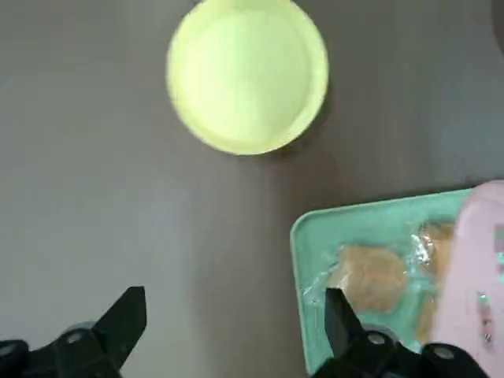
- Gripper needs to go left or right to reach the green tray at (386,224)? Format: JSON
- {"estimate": "right"}
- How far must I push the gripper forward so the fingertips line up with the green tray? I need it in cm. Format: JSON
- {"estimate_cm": 25.4}
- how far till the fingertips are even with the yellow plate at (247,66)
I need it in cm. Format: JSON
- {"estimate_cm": 23.6}
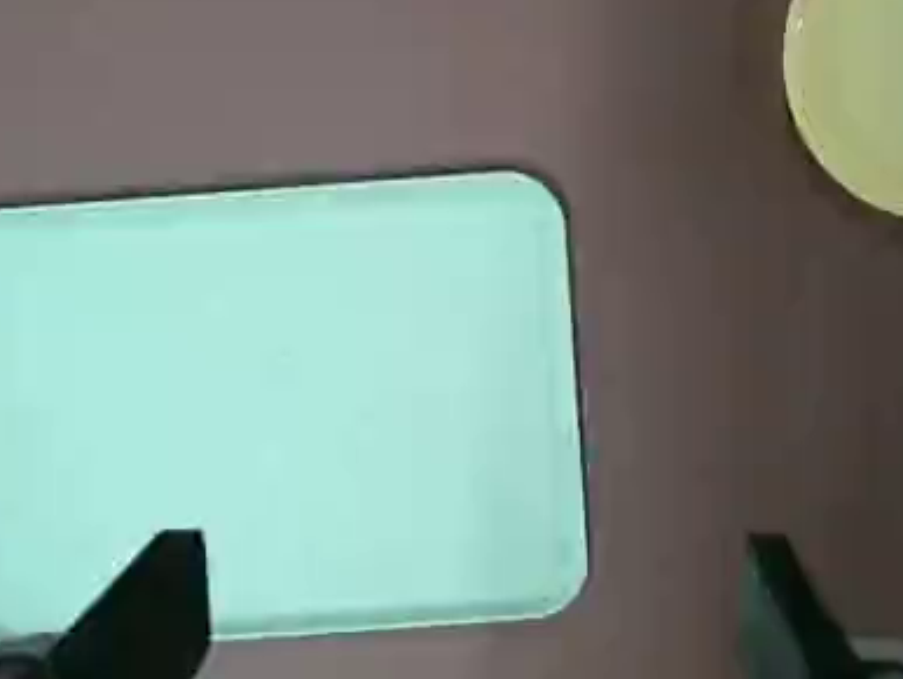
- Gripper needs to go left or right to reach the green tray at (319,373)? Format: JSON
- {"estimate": "left"}
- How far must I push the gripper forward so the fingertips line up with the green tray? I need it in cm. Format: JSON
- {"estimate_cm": 36.9}
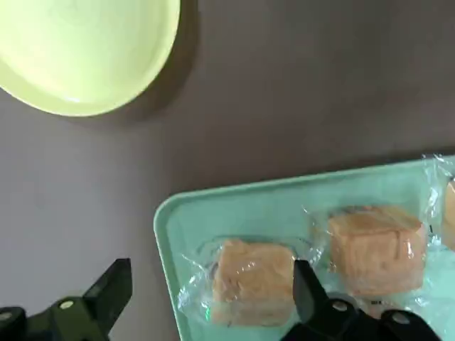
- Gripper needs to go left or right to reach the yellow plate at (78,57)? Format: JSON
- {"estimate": "left"}
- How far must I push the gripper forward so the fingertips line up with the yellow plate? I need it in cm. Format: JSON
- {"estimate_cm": 10.3}
